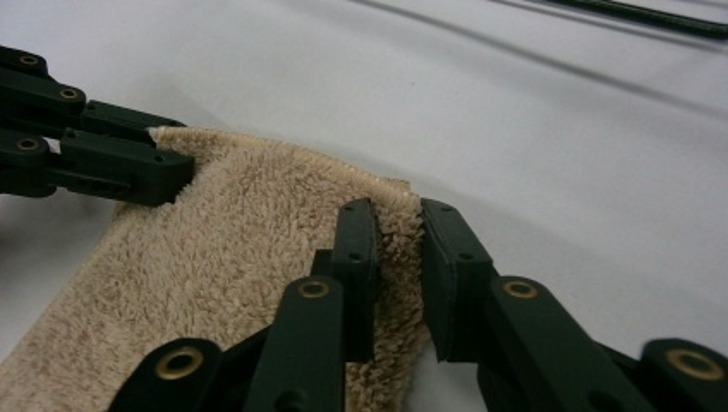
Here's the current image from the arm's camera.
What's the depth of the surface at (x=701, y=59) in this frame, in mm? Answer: 114
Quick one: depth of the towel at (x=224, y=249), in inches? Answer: 4.4
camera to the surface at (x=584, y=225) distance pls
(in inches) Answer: 4.1
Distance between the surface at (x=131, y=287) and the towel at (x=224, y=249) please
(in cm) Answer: 3.4
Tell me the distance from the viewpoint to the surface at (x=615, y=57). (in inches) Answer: 4.9
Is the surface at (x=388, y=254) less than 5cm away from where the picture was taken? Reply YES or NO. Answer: NO
